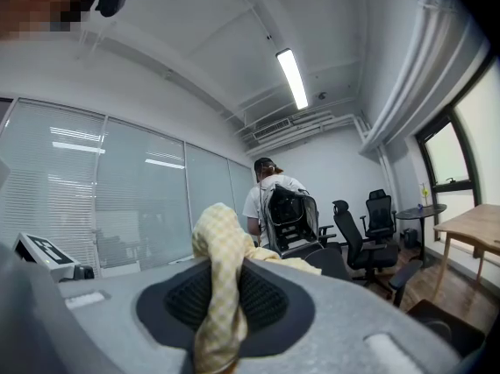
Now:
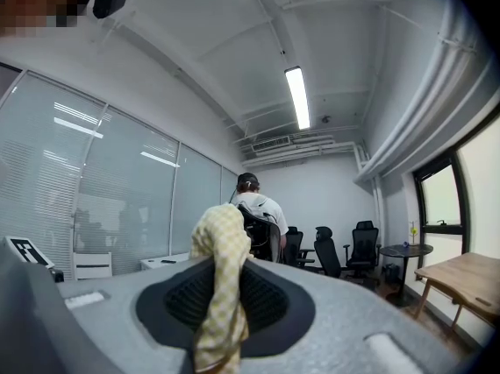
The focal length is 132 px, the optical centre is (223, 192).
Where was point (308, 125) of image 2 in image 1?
[306, 104]
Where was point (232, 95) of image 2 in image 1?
[226, 87]
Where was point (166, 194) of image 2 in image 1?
[181, 195]
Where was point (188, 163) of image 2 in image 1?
[195, 162]
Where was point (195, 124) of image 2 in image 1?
[195, 122]
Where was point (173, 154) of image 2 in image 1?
[178, 156]
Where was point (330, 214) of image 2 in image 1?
[343, 188]
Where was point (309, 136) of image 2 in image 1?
[307, 115]
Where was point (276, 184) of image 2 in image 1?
[283, 168]
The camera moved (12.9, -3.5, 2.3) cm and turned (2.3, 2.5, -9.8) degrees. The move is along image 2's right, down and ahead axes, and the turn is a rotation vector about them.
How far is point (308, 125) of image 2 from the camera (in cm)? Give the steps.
In image 1: (306, 104)
Lens distortion: too large to triangulate
Depth ~ 211.5 cm
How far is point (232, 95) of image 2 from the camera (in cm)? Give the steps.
In image 1: (226, 87)
Lens distortion: too large to triangulate
Depth ~ 242.2 cm
